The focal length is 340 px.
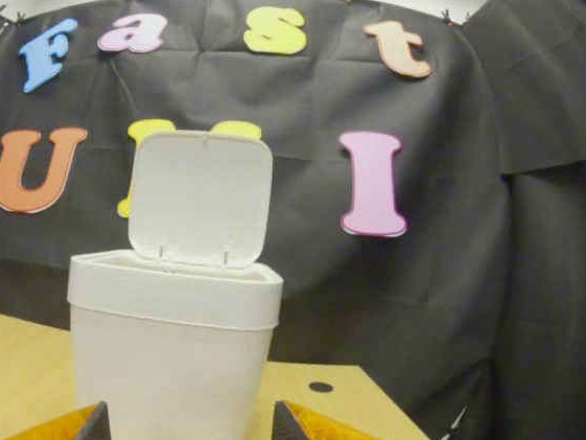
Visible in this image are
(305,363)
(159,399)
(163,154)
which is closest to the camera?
(159,399)

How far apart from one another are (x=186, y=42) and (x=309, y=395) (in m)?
1.127

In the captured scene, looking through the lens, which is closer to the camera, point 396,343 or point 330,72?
point 396,343

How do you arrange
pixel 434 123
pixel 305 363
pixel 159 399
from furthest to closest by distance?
pixel 434 123 > pixel 305 363 > pixel 159 399

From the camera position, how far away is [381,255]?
79.9 cm

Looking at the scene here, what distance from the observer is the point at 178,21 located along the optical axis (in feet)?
2.932

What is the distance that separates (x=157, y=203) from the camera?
430 millimetres

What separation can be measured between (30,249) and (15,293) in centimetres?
16.4

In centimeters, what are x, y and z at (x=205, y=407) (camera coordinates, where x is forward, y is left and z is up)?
(24.7, 6.9, -19.0)

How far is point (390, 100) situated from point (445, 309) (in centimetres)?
64.2

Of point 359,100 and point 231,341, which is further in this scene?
point 359,100

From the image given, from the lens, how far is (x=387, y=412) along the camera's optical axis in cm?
51.8

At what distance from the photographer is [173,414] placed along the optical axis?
0.241 metres

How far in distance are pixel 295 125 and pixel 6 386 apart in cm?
92.1

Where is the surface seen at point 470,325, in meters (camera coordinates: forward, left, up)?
(0.789, -0.516, -0.294)

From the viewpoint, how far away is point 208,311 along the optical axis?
0.250m

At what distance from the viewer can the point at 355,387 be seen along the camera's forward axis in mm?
631

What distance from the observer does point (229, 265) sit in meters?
0.436

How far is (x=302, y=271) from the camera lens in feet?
2.562

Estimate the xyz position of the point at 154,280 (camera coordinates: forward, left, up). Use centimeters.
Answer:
(24.1, 10.9, -5.4)

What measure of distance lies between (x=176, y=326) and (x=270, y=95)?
0.788 metres

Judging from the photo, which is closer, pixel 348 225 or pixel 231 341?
pixel 231 341

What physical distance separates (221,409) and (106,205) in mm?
710
